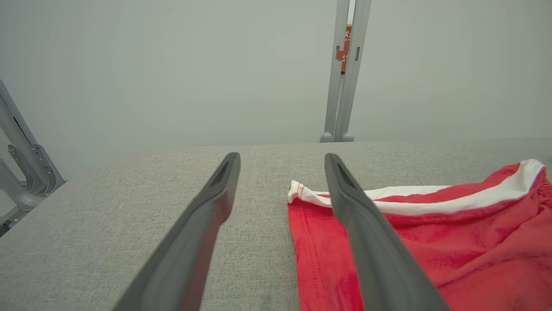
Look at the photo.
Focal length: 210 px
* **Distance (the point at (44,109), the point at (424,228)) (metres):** 0.985
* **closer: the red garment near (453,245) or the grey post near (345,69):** red garment
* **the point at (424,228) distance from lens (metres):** 0.194
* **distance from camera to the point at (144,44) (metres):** 0.547
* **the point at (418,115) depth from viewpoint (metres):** 0.659
